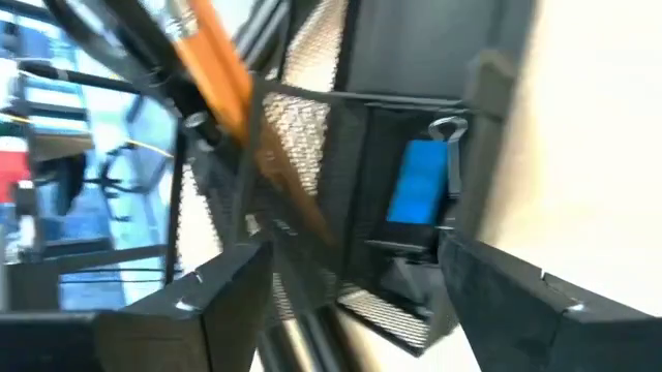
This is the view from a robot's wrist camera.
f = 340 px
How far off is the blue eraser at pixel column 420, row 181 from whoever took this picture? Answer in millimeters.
It's roughly 158 millimeters from the lens.
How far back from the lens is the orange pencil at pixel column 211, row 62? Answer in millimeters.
Close to 93 millimeters.
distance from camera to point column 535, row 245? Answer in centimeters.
Roughly 14.2 centimeters.
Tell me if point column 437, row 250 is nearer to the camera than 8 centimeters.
no
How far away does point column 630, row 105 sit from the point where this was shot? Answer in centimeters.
The depth is 12.2 centimeters.
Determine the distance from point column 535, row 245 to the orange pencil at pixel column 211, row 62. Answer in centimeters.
Straight line: 14.3 centimeters.
